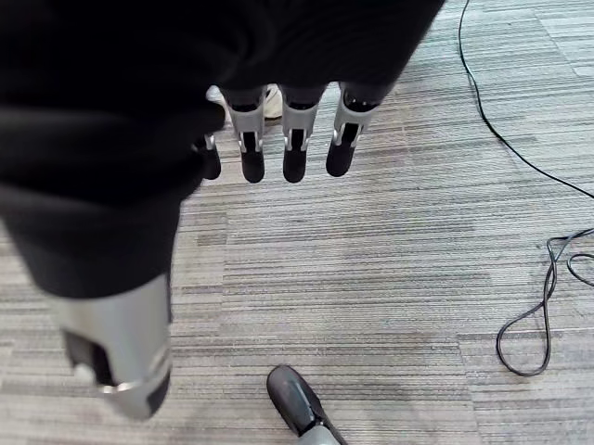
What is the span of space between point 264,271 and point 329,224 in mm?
184

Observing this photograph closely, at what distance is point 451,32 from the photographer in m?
0.889

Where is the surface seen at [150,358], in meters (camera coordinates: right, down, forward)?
(-0.039, 0.033, 0.081)

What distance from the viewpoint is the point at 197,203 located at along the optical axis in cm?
73.2

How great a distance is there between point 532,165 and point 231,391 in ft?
2.713

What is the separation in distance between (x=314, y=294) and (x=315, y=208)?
208 millimetres

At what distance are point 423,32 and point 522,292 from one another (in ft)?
2.206

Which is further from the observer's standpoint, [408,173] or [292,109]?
[408,173]

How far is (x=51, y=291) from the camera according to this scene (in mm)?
65

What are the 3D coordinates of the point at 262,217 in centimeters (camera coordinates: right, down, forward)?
(-6.8, -5.3, 69.8)

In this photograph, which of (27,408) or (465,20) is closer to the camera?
(27,408)

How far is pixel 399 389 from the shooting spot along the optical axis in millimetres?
530

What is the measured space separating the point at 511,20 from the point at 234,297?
1156 millimetres

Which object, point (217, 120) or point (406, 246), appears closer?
point (217, 120)

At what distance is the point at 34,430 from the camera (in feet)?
1.854

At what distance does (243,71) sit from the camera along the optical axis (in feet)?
0.232

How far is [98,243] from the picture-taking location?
6.1 centimetres

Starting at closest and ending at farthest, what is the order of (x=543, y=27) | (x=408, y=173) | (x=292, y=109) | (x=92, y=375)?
(x=92, y=375)
(x=292, y=109)
(x=408, y=173)
(x=543, y=27)

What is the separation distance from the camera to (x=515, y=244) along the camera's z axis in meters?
0.609

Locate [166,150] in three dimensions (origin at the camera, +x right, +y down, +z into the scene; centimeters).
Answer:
(-2.6, -1.9, 6.2)

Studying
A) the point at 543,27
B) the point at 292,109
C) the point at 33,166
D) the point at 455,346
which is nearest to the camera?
the point at 33,166

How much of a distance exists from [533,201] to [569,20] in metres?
0.696

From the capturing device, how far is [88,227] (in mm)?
58
